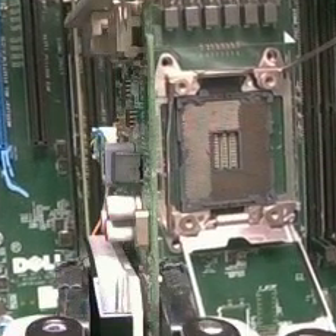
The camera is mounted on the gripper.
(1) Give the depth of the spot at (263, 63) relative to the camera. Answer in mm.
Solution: Approx. 304 mm
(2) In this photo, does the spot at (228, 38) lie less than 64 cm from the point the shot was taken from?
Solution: Yes
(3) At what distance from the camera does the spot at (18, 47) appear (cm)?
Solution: Approx. 27.0 cm
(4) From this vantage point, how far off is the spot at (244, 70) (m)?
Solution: Approx. 0.300 m
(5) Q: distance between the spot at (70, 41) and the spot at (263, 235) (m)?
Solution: Approx. 0.139 m
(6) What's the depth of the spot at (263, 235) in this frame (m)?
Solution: Approx. 0.307 m
